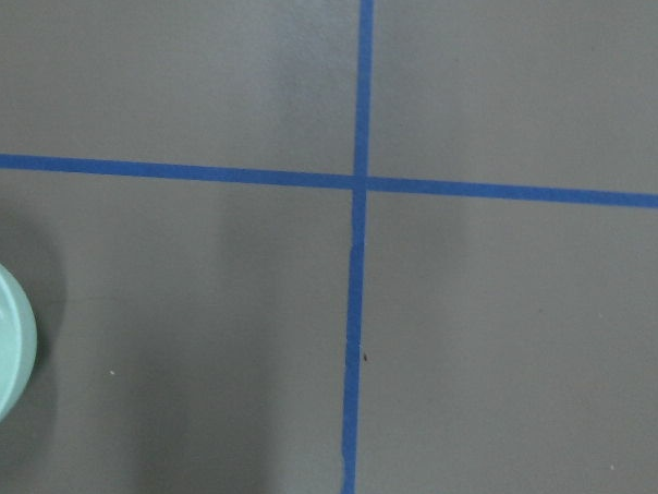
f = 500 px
[request] For this image, determine the depth of pixel x=449, y=458. Give it in cm. Return JSON.
[reply] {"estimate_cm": 33.9}
[request] camera to pixel x=221, y=140 distance pls
Give it in cm. Return JSON.
[reply] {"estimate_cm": 35.5}
[request] Pixel x=552, y=191 closer than 20 cm to the lens? Return JSON.
[reply] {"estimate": false}
[request] What distance is pixel x=560, y=448 from the camera at in cm? Return JSON.
[reply] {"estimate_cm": 34.2}
[request] Pixel x=271, y=158 is less than 58 cm from camera, true? Return JSON.
[reply] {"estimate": true}
